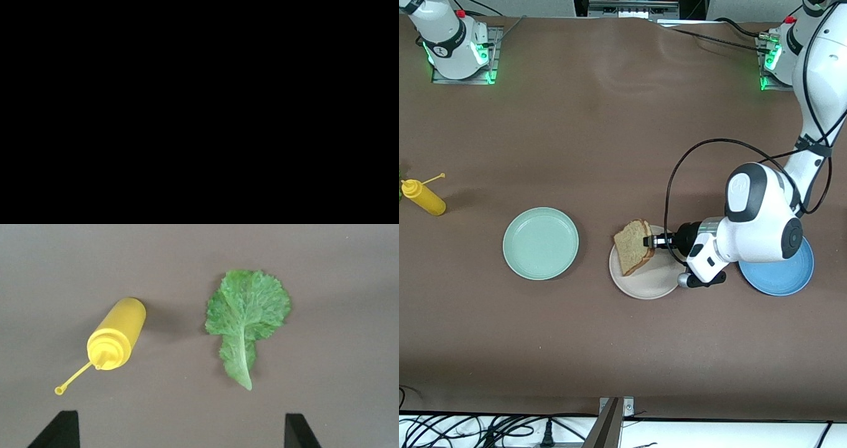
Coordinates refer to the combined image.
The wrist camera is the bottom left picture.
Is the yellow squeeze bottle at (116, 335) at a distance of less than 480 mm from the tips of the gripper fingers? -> Yes
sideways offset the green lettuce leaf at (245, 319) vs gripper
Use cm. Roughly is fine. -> 7 cm right
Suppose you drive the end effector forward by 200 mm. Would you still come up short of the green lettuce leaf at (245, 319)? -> Yes
